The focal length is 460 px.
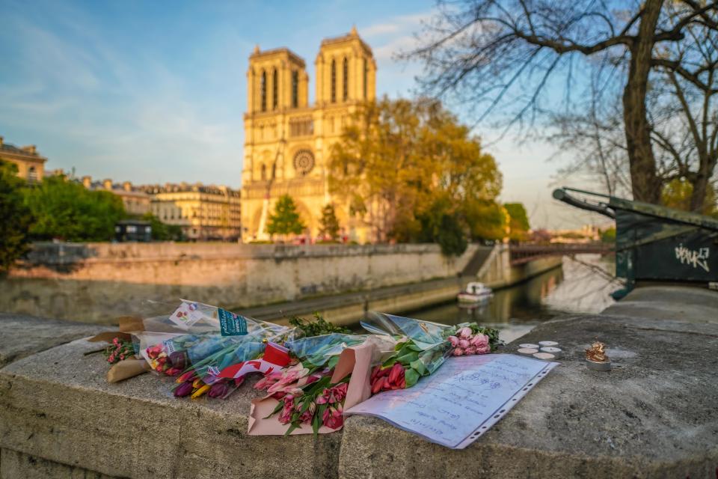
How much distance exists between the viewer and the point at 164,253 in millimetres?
16391

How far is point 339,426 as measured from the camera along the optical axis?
5.55 feet

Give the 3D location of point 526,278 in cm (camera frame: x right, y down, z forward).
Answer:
(1720, 395, 4666)

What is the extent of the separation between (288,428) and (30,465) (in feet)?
5.06

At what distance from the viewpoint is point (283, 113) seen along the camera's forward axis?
2670 inches

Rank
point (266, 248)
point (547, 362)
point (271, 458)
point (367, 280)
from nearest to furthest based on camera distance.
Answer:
point (271, 458) → point (547, 362) → point (266, 248) → point (367, 280)

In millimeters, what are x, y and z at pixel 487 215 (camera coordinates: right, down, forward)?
(10079, -1851, 35781)

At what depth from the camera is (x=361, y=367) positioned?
1.84m

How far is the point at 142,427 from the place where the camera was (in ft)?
6.50

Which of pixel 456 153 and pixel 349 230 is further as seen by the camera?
pixel 349 230

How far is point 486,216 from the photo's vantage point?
118 ft

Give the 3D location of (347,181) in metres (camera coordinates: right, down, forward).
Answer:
(-0.77, -3.83, 30.11)

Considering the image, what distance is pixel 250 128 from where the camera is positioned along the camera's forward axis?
69750mm

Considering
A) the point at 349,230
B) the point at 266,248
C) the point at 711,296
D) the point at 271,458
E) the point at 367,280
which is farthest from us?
the point at 349,230

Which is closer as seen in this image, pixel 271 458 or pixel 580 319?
pixel 271 458

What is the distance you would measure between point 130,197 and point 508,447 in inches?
3228

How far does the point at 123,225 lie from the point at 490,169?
24.7 meters

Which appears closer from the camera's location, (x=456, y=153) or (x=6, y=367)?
(x=6, y=367)

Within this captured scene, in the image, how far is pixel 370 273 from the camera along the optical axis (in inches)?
1051

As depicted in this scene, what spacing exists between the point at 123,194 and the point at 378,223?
5643 cm

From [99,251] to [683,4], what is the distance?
51.2 feet

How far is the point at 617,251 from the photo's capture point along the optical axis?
6.02 m

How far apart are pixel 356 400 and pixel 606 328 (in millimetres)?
2305
